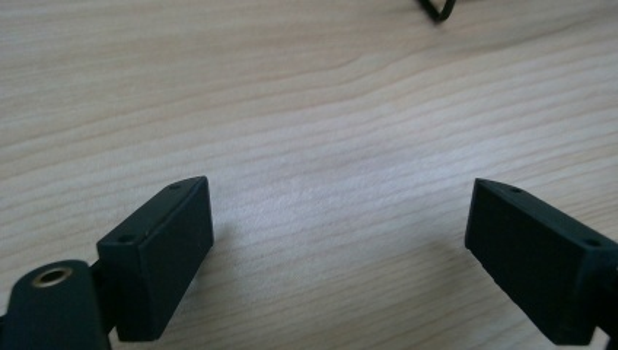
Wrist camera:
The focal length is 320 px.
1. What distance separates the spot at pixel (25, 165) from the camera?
About 11.4 cm.
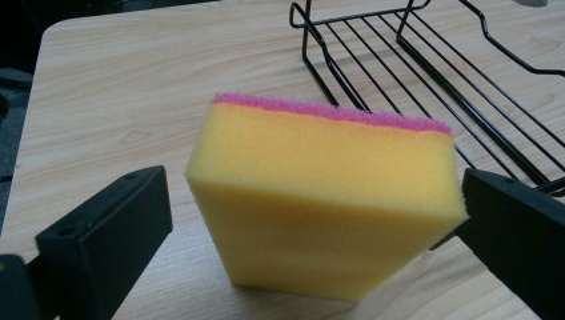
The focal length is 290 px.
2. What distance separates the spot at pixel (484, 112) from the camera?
About 24.3 cm.
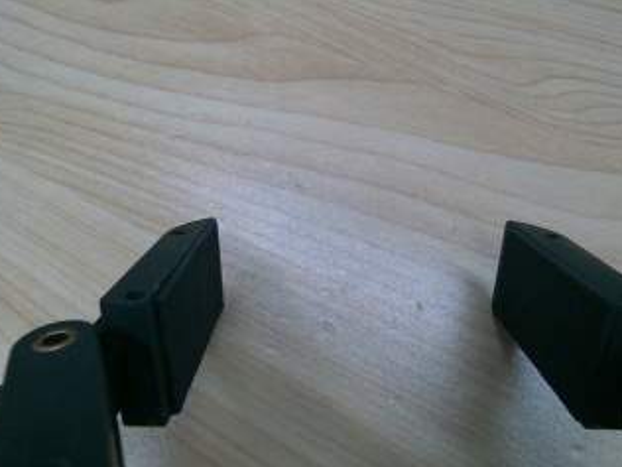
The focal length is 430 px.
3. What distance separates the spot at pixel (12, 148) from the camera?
About 13.4 cm.
